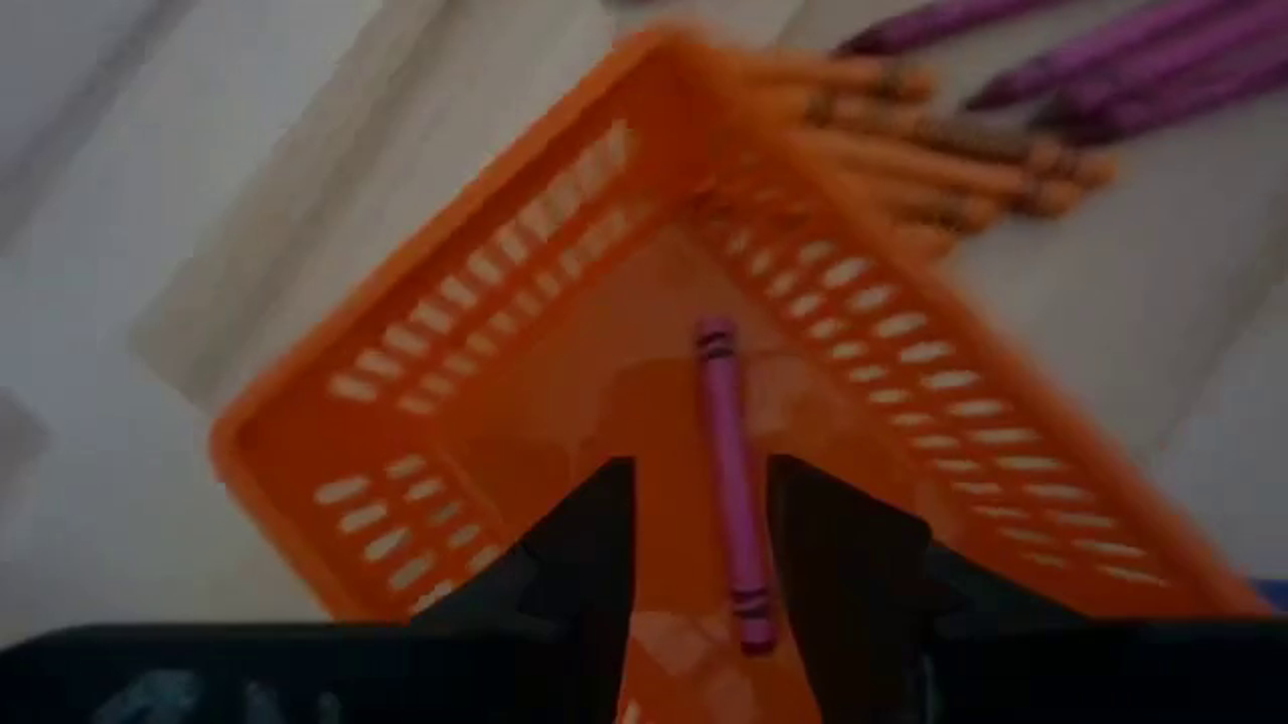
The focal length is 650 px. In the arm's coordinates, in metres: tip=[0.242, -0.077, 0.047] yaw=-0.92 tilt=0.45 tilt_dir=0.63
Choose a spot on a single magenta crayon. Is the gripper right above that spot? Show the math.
Single magenta crayon: at (735, 483)
Where the gripper would land: (687, 465)
Offset right in the picture: about 0.011 m
Offset up in the picture: about -0.004 m
Picture right, in the arm's axes = (cos(yaw), sin(yaw)) = (cos(-0.92), sin(-0.92)) = (0.606, -0.796)
Picture up, in the arm's axes = (-sin(yaw), cos(yaw)) = (0.796, 0.606)
Move = offset right * picture right + offset up * picture up = 0.011 * (0.606, -0.796) + (-0.004) * (0.796, 0.606) = (0.003, -0.011) m
New position = tip + move = (0.242, -0.077) + (0.003, -0.011) = (0.245, -0.088) m
Length of the move = sqrt(0.003^2 + (-0.011)^2) = 0.011 m
Lined up (within 0.02 m)? 0.011 < 0.02, so yes
